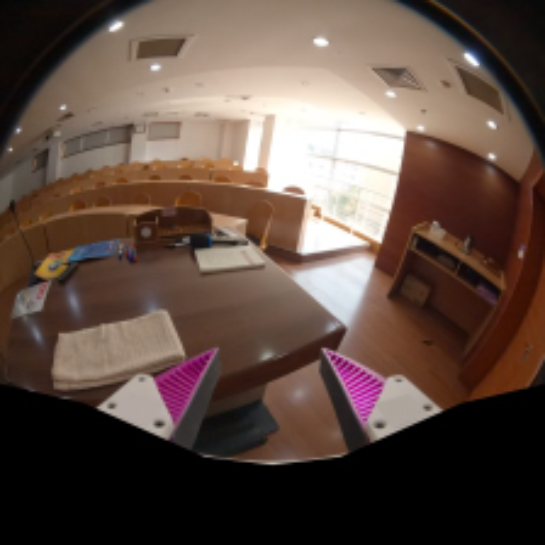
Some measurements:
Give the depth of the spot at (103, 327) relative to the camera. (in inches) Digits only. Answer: 15.6
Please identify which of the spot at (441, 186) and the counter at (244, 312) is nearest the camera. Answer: counter at (244, 312)
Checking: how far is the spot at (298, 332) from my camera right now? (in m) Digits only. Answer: 0.556
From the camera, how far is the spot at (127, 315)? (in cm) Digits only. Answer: 48.6
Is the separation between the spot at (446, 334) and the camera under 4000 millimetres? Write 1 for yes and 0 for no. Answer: 1
